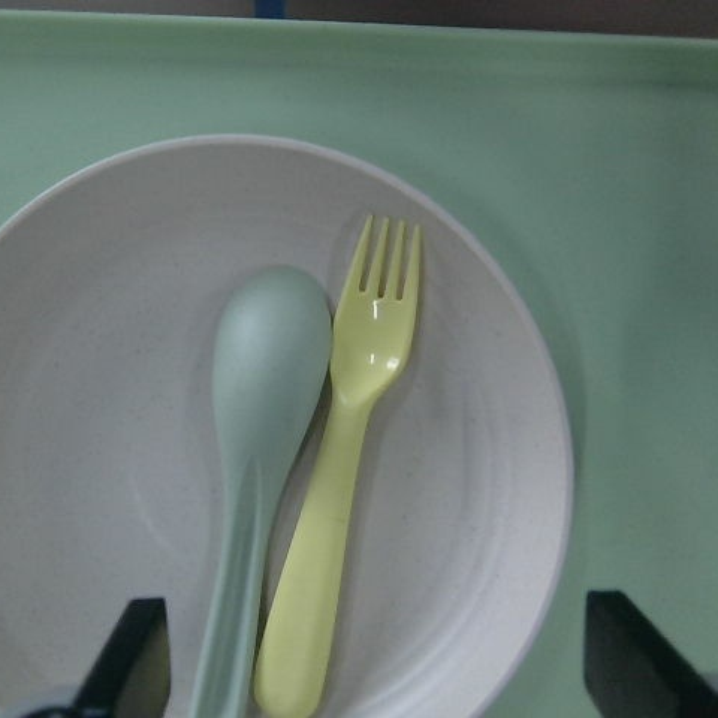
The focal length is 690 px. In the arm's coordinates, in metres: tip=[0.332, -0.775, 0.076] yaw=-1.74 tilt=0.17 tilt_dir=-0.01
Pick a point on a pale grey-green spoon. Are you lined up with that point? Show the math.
Pale grey-green spoon: at (267, 391)
Spot straight below the gripper: (364, 549)
Error right in the picture ≈ -0.028 m
Error up in the picture ≈ 0.053 m
Picture right, in the arm's axes = (cos(yaw), sin(yaw)) = (cos(-1.74), sin(-1.74)) = (-0.168, -0.986)
Picture up, in the arm's axes = (-sin(yaw), cos(yaw)) = (0.986, -0.168)
Move = error right × picture right + error up × picture up = -0.028 × (-0.168, -0.986) + 0.053 × (0.986, -0.168) = (0.057, 0.019) m
Goal = tip + move = (0.332, -0.775) + (0.057, 0.019) = (0.389, -0.756) m
Distance to move = √(0.057² + 0.019²) = 0.060 m
Lined up (within 0.02 m)? 0.060 ≥ 0.02, so no
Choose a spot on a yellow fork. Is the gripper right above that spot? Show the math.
Yellow fork: at (340, 492)
Spot straight below the gripper: (364, 549)
Error right in the picture ≈ -0.008 m
Error up in the picture ≈ 0.021 m
Picture right, in the arm's axes = (cos(yaw), sin(yaw)) = (cos(-1.74), sin(-1.74)) = (-0.168, -0.986)
Picture up, in the arm's axes = (-sin(yaw), cos(yaw)) = (0.986, -0.168)
Move = error right × picture right + error up × picture up = -0.008 × (-0.168, -0.986) + 0.021 × (0.986, -0.168) = (0.022, 0.004) m
Goal = tip + move = (0.332, -0.775) + (0.022, 0.004) = (0.354, -0.771) m
Distance to move = √(0.022² + 0.004²) = 0.022 m
Lined up (within 0.02 m)? 0.022 ≥ 0.02, so no
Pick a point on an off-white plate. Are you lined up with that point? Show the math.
Off-white plate: at (33, 448)
Spot straight below the gripper: (364, 549)
Error right in the picture ≈ -0.109 m
Error up in the picture ≈ 0.036 m
Picture right, in the arm's axes = (cos(yaw), sin(yaw)) = (cos(-1.74), sin(-1.74)) = (-0.168, -0.986)
Picture up, in the arm's axes = (-sin(yaw), cos(yaw)) = (0.986, -0.168)
Move = error right × picture right + error up × picture up = -0.109 × (-0.168, -0.986) + 0.036 × (0.986, -0.168) = (0.054, 0.101) m
Goal = tip + move = (0.332, -0.775) + (0.054, 0.101) = (0.386, -0.674) m
Distance to move = √(0.054² + 0.101²) = 0.115 m
Lined up (within 0.02 m)? 0.115 ≥ 0.02, so no
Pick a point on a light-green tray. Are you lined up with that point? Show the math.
Light-green tray: at (675, 196)
Spot straight below the gripper: (364, 549)
Error right in the picture ≈ 0.104 m
Error up in the picture ≈ 0.113 m
Picture right, in the arm's axes = (cos(yaw), sin(yaw)) = (cos(-1.74), sin(-1.74)) = (-0.168, -0.986)
Picture up, in the arm's axes = (-sin(yaw), cos(yaw)) = (0.986, -0.168)
Move = error right × picture right + error up × picture up = 0.104 × (-0.168, -0.986) + 0.113 × (0.986, -0.168) = (0.094, -0.122) m
Goal = tip + move = (0.332, -0.775) + (0.094, -0.122) = (0.426, -0.897) m
Distance to move = √(0.094² + (-0.122)²) = 0.154 m
Lined up (within 0.02 m)? 0.154 ≥ 0.02, so no
